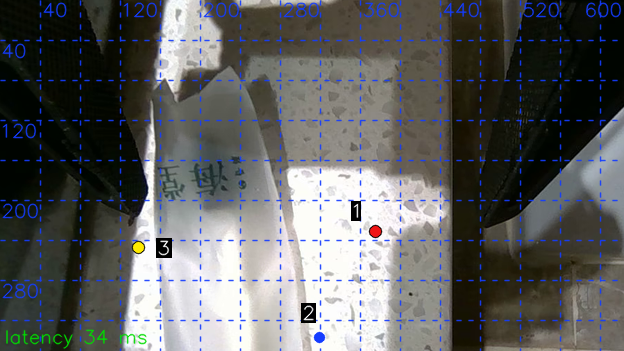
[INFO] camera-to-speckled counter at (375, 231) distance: 13.3 cm
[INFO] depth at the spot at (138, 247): 14.6 cm
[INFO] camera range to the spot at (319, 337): 13.1 cm
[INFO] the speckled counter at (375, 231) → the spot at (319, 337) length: 3.5 cm
